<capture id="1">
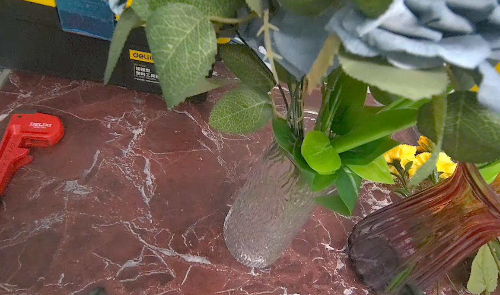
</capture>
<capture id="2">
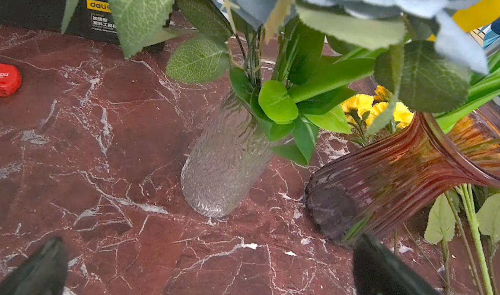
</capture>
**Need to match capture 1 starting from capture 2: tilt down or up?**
up

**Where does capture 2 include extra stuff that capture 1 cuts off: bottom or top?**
bottom

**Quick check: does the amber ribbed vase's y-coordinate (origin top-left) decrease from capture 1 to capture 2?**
yes

